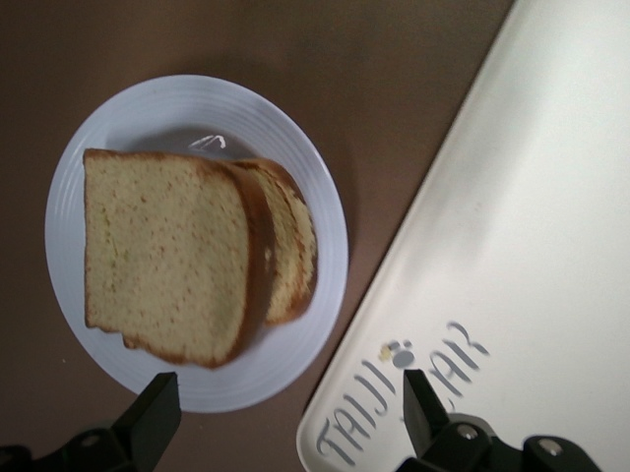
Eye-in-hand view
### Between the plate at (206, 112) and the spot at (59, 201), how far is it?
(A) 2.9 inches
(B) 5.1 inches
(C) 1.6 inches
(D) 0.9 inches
B

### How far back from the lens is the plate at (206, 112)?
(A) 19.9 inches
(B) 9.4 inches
B

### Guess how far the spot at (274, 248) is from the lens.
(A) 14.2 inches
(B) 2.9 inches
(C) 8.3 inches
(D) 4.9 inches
C

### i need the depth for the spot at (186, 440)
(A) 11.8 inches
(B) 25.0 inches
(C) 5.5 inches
A

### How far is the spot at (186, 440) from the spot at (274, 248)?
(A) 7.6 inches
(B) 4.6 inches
A

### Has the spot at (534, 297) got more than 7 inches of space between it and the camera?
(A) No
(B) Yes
B

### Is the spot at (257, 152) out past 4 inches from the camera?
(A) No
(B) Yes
B

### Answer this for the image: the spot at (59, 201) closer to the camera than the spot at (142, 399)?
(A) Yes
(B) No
B

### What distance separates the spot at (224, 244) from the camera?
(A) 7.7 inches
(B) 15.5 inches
A

